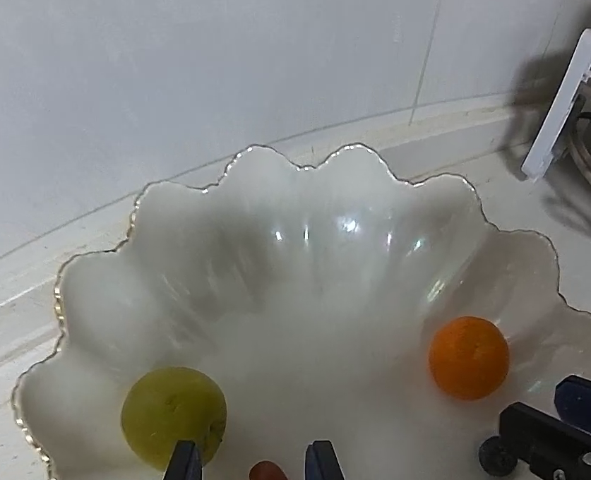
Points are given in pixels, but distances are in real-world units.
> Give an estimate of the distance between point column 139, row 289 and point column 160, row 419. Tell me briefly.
Close to 75 mm.
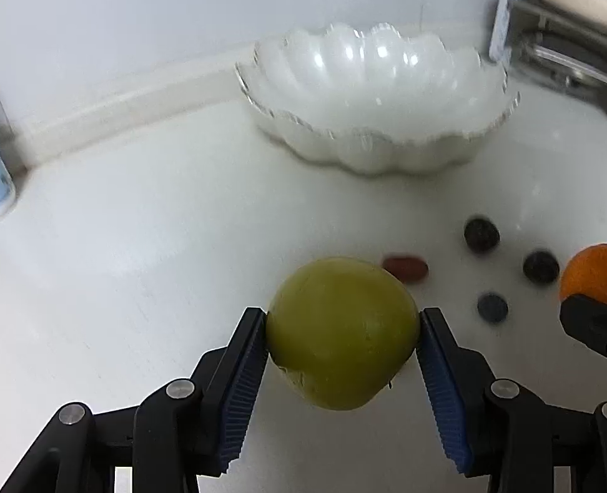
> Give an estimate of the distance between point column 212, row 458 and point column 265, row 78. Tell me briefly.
Close to 393 mm.
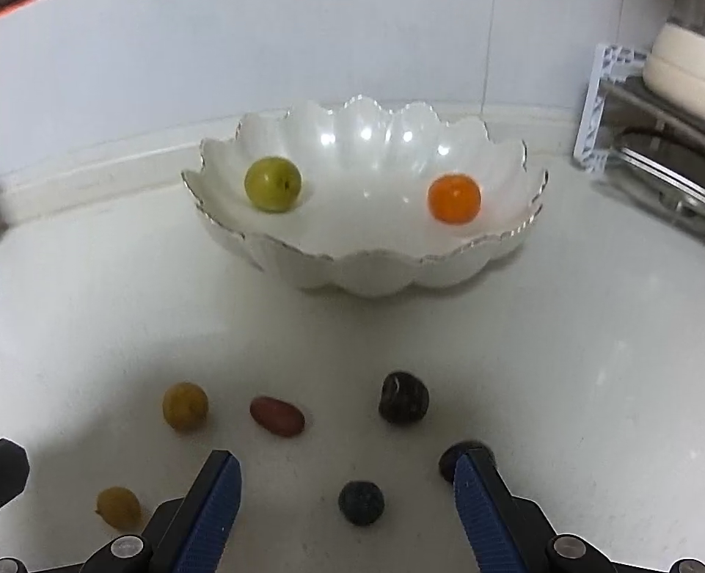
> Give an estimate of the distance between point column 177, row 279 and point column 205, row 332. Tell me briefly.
Close to 71 mm.
